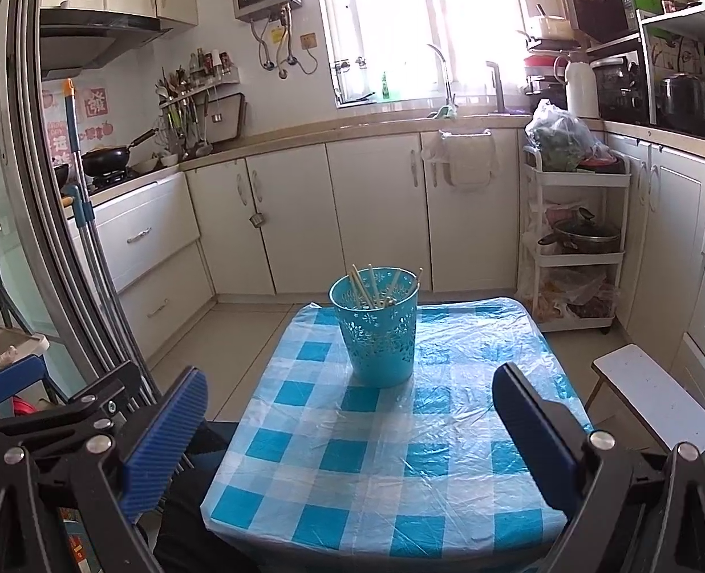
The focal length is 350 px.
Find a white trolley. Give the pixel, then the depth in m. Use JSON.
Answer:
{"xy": [573, 243], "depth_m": 1.022}

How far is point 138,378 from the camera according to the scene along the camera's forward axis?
0.529 feet

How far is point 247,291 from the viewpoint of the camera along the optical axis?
1739mm

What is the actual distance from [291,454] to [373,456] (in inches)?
4.58

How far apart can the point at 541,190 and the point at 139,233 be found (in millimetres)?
1486

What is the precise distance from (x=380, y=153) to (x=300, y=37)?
971mm

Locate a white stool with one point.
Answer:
(653, 397)

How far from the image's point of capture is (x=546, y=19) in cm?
105.0

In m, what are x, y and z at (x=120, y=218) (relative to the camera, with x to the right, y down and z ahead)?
(-0.889, -0.252, 1.116)

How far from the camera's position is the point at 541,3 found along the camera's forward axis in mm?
1169

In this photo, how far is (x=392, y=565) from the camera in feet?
0.992

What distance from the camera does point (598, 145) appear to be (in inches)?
34.49

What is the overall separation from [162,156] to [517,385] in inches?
87.13

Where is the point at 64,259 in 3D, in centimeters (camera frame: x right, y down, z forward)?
(-44.0, -3.5, 40.1)

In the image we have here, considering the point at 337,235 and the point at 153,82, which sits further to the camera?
the point at 153,82

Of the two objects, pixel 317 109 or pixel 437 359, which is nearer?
pixel 437 359

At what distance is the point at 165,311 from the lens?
142.3 centimetres

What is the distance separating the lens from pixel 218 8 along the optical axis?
4.941 feet

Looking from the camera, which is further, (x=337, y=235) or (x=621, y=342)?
(x=337, y=235)
